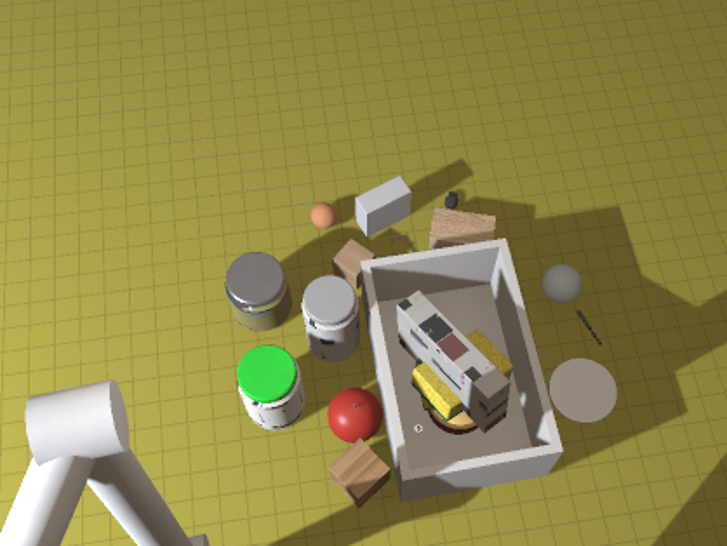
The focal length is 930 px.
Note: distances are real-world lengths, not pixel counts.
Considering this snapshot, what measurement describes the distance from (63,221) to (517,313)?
0.695 m

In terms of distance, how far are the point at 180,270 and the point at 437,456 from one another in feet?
1.522

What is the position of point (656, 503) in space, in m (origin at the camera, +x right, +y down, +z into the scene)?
(0.388, 0.305, 1.211)

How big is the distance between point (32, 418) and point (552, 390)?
2.594 feet

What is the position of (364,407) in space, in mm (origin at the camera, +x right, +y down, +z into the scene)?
(1, 175, 1206)

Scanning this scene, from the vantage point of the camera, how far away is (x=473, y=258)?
4.152 feet

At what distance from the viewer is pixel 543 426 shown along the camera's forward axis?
1158 mm

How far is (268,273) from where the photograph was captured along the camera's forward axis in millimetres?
1262

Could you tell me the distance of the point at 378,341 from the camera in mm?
1189

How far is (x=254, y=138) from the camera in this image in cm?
147.3

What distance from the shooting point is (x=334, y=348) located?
1252 millimetres

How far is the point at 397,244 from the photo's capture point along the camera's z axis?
138.7 cm

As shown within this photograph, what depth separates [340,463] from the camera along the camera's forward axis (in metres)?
1.184

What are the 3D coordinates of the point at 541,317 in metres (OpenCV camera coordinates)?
(0.258, 0.064, 1.331)

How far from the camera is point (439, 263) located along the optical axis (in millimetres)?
1262

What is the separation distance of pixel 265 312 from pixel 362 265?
0.149 metres

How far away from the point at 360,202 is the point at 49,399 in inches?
28.49
